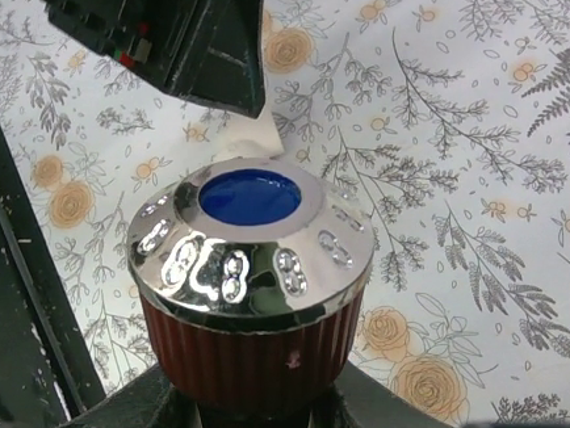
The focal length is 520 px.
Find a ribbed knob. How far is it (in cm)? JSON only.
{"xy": [251, 252], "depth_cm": 7.4}
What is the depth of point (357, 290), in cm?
8.1
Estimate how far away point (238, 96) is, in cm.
26.6
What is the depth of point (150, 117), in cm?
39.9
